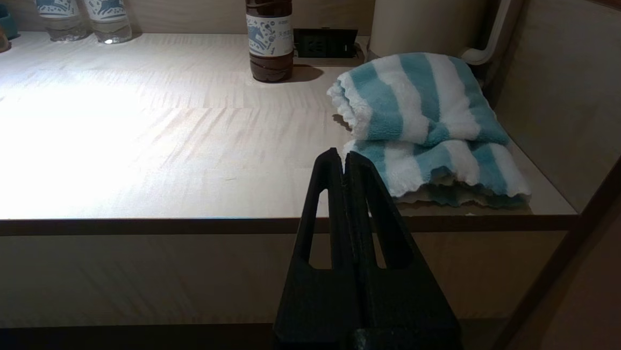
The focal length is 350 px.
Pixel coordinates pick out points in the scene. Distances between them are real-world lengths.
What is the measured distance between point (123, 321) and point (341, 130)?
32.1cm

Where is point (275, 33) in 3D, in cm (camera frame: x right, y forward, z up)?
(-4.8, 47.1, 19.1)

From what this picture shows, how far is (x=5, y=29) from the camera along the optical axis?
639mm

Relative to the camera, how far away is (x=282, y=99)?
0.470m

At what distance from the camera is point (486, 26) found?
0.426 m

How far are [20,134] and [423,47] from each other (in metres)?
0.476

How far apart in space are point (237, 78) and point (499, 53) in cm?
35.3

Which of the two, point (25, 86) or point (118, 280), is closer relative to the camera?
point (118, 280)

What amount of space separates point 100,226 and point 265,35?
314 millimetres

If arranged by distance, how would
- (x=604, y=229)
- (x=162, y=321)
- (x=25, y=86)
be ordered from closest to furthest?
(x=604, y=229) < (x=162, y=321) < (x=25, y=86)

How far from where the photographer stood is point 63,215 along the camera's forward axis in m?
0.293

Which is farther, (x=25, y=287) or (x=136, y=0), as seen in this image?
(x=136, y=0)

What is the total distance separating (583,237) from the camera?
1.024ft

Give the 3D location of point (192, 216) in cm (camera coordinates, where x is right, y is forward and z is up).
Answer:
(-9.9, 29.3, -3.5)

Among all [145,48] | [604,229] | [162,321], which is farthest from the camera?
[145,48]

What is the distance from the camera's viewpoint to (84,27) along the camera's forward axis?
0.662m

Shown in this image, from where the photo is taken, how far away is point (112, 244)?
305 mm

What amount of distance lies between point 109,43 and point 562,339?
2.667ft

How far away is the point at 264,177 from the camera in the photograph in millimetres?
336

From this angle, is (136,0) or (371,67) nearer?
(371,67)

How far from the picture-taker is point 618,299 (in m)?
0.291

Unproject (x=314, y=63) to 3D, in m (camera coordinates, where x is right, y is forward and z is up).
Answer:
(0.006, 0.578, 0.185)

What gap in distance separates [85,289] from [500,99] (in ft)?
1.654
